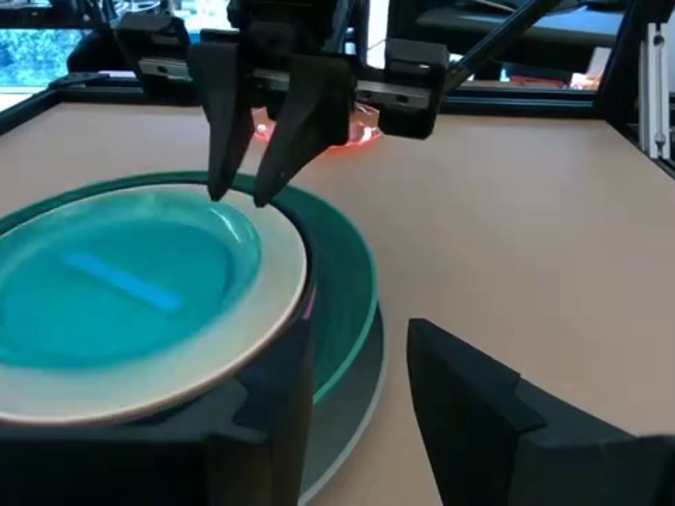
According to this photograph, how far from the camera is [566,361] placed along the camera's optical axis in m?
0.258

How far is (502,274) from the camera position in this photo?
32.0 cm

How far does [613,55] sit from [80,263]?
0.599m

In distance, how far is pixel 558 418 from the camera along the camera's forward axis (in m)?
0.063

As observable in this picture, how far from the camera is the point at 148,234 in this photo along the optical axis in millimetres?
267

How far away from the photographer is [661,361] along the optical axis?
0.260 m

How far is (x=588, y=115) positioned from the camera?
579 millimetres

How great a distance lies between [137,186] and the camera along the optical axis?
0.286 meters

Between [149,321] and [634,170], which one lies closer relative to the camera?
[149,321]

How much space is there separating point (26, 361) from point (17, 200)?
0.270m

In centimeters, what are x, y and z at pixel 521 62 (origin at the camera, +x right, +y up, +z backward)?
(31.0, 32.3, -78.5)

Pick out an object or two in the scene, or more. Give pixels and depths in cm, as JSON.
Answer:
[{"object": "small white plate", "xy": [270, 316], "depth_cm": 20.7}]

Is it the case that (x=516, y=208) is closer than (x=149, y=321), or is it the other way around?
(x=149, y=321)

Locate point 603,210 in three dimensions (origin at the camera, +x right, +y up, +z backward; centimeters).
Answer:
(22.6, 3.6, -39.6)

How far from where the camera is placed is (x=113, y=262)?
251mm

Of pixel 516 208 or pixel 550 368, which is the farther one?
pixel 516 208

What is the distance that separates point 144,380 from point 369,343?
4.39 inches

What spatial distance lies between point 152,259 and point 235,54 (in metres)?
0.121
